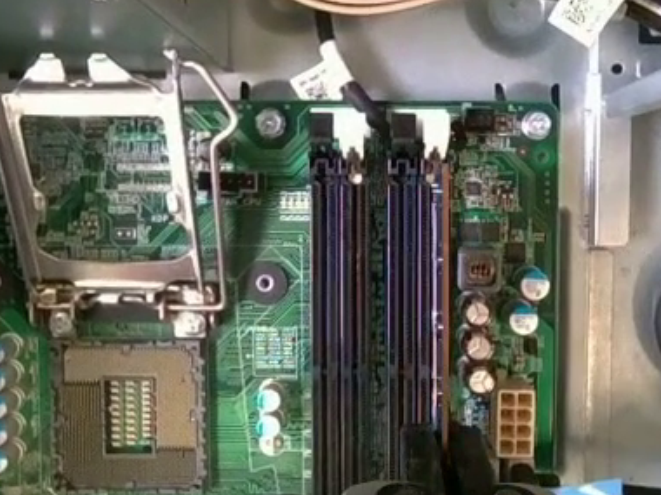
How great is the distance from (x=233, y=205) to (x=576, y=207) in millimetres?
97

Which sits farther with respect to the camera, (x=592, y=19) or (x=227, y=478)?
(x=227, y=478)

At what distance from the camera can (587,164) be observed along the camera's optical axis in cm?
19.1

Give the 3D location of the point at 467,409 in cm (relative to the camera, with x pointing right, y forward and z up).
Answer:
(3.7, 18.2, -4.3)

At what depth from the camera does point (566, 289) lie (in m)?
0.195

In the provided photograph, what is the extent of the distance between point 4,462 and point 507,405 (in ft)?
0.450

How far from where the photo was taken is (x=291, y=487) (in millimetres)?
196

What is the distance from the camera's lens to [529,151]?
184 millimetres

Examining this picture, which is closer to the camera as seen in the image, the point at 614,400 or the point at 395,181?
the point at 395,181

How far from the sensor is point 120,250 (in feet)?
0.632

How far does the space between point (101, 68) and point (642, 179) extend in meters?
0.150

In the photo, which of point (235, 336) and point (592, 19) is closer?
point (592, 19)

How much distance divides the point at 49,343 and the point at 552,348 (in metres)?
0.139

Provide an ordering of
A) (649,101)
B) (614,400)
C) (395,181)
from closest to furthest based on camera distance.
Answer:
(649,101) < (395,181) < (614,400)

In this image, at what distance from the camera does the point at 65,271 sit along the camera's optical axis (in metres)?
0.189

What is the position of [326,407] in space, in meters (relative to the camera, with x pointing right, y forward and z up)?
(-0.001, 0.188, -0.043)

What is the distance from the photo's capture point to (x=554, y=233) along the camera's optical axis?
18.6 cm

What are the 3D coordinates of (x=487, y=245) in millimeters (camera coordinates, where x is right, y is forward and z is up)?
(43, 184, 0)

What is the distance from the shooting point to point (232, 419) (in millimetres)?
195

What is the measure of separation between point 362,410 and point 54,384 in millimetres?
85

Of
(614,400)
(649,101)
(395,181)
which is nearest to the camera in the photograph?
(649,101)

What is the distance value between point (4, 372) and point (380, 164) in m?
0.115

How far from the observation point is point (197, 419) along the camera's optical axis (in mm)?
194
